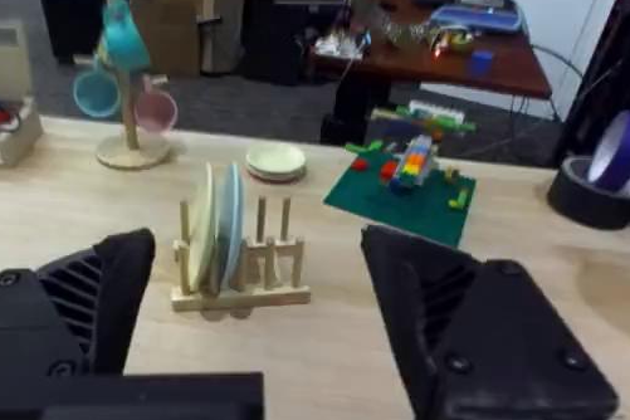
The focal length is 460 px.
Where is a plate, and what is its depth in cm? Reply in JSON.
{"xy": [232, 205], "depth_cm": 37.7}
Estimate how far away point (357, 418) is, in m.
0.346
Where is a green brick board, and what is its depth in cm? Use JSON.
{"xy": [416, 211], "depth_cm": 55.8}
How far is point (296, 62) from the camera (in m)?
3.170
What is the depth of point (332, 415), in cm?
34.7
